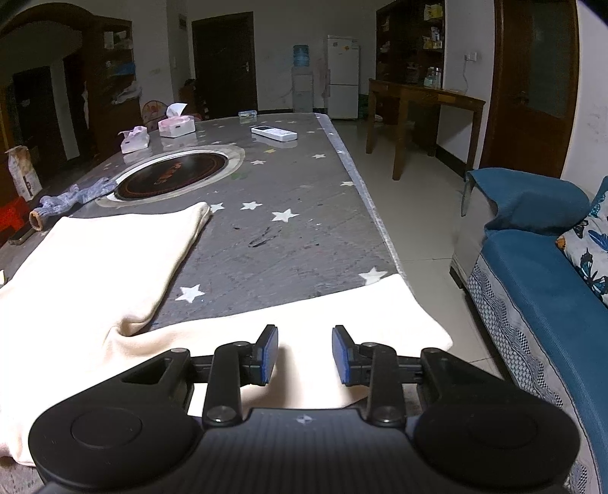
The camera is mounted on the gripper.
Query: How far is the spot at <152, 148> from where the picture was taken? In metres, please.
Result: That's 0.681 metres.
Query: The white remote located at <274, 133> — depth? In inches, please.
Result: It's 24.3 inches away.
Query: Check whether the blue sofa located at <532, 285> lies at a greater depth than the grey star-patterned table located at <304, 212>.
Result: Yes
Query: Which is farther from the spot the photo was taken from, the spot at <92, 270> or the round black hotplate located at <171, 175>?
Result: The round black hotplate located at <171, 175> lies farther out.
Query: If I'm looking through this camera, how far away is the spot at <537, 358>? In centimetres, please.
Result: It's about 56.1 centimetres away.
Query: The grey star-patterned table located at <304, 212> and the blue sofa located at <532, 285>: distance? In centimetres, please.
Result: It's about 77.6 centimetres.
